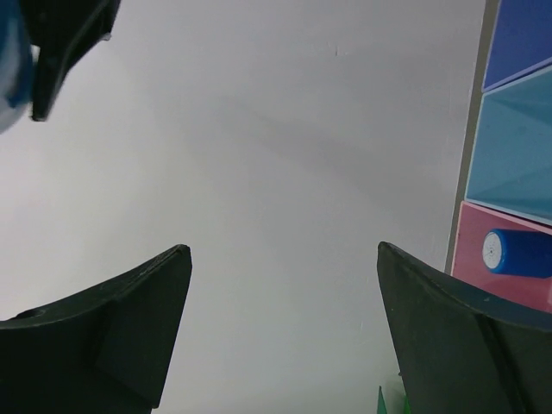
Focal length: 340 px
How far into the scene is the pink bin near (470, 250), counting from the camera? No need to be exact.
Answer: Around 25 cm.
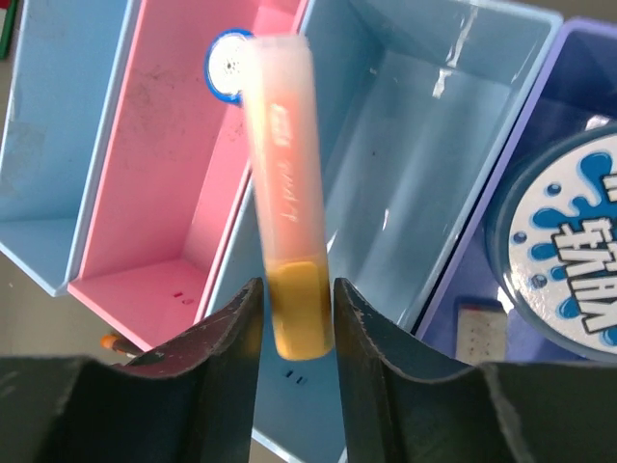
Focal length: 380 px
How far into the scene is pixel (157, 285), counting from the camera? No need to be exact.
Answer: Around 21 cm.
